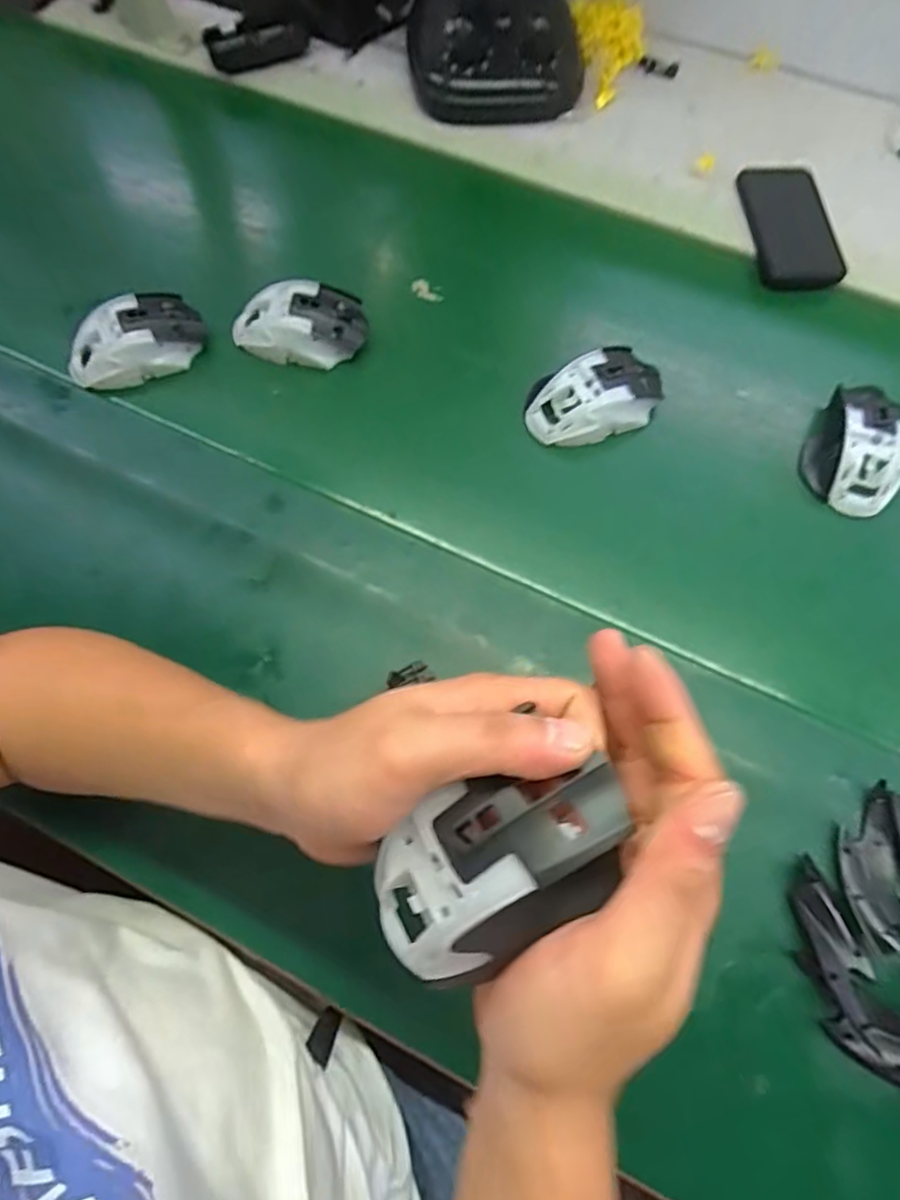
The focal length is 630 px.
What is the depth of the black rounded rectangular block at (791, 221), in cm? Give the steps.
Opposite edges: (774, 168), (807, 290)
Physical span ≈ 12.0 cm
Span in pixels = sqrt((807 - 774)^2 + (290 - 168)^2) = 126 px
Depth = focal length * physical span / span in pixels = 630 * 12.0 / 126 = 60.0 cm
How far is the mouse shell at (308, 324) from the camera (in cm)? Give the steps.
Opposite edges: (235, 318), (368, 337)
Physical span ≈ 11.8 cm
Span in pixels = sqrt((368 - 235)^2 + (337 - 318)^2) = 134 px
Depth = focal length * physical span / span in pixels = 630 * 11.8 / 134 = 55.5 cm
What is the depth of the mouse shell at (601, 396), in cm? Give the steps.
Opposite edges: (523, 421), (660, 375)
Physical span ≈ 12.0 cm
Span in pixels = sqrt((660 - 523)^2 + (421 - 375)^2) = 145 px
Depth = focal length * physical span / span in pixels = 630 * 12.0 / 145 = 52.1 cm
